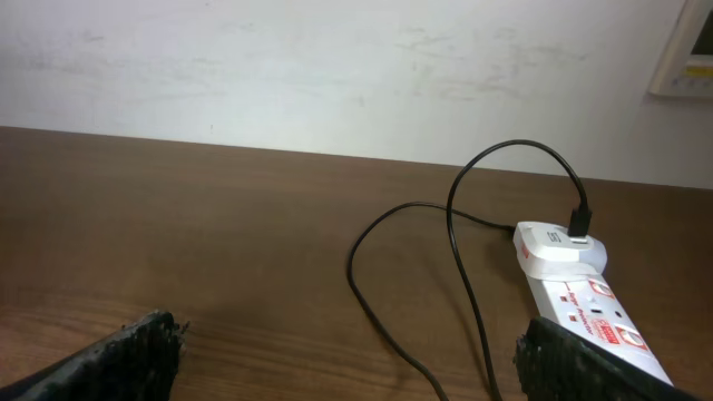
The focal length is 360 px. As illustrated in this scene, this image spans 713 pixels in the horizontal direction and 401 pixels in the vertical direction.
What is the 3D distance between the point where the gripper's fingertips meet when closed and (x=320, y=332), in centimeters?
22.5

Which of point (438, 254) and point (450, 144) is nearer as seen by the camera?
point (438, 254)

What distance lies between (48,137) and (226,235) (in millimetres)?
513

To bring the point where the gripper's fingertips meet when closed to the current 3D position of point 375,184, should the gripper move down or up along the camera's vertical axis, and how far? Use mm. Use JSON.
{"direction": "up", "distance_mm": 58}

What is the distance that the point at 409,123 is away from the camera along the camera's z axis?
23.47 inches

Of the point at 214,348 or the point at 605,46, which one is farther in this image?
the point at 605,46

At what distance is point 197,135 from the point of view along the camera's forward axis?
2.170ft

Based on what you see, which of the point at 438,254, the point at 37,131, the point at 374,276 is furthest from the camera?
the point at 37,131

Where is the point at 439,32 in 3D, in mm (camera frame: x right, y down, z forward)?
(126, -244, 527)

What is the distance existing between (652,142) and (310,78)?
1.782 feet

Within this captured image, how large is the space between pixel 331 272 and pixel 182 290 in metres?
0.144

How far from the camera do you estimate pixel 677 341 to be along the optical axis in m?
0.309

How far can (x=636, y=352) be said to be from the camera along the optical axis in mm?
267

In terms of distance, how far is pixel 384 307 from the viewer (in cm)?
33.1

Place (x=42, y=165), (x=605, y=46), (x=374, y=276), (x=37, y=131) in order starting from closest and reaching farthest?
(x=374, y=276), (x=605, y=46), (x=42, y=165), (x=37, y=131)

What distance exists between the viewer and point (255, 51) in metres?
0.577

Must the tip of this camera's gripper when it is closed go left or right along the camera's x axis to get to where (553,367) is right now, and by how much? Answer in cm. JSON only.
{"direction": "right", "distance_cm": 4.6}

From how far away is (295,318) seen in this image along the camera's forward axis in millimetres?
317

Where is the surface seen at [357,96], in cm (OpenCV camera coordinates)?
(0.6, -16.8, 58.9)

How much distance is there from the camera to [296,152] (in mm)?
644

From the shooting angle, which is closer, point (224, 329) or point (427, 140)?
point (224, 329)

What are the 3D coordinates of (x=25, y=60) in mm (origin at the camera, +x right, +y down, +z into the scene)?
(-585, -248, 639)

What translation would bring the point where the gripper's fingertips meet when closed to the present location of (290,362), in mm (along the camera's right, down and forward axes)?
(-49, 91, 184)

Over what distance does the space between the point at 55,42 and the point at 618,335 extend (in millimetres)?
879

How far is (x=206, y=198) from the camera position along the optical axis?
0.493 m

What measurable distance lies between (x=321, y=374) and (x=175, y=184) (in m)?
0.383

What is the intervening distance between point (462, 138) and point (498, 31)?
6.46 inches
